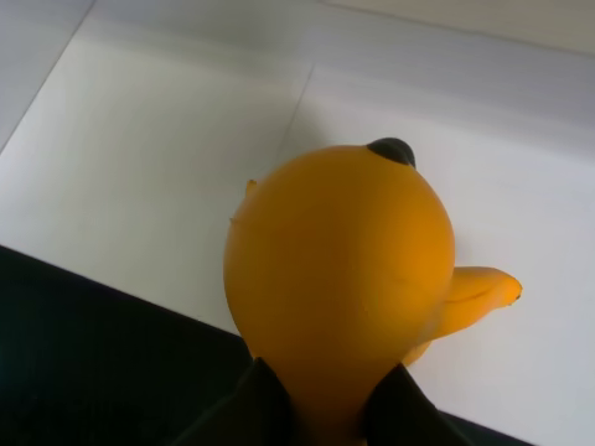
What's the distance from my viewpoint to the surface at (x=93, y=182)? Round it.

approximately 9 inches

What's the distance from my viewpoint to the orange rubber duck seen at (x=341, y=279)? Round it.

approximately 3 inches

What's the distance from my viewpoint to the surface at (x=60, y=423)? Round it.

approximately 7 inches

What's the distance from my viewpoint to the surface at (x=141, y=228)? Round it.

approximately 8 inches

